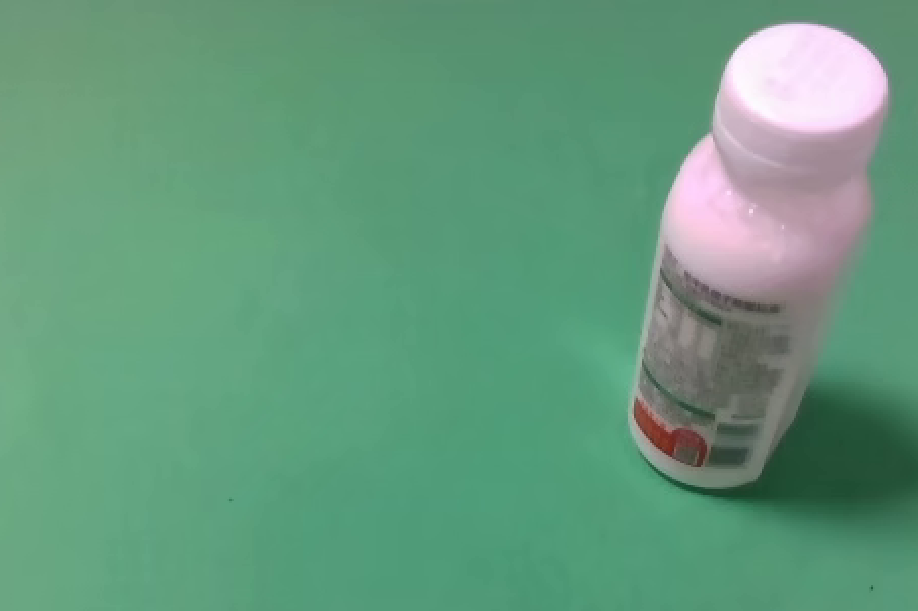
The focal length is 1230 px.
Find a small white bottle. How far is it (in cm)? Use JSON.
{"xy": [770, 199], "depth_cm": 28.7}
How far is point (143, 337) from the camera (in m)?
0.430
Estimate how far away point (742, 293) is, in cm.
30.3
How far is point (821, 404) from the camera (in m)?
0.408
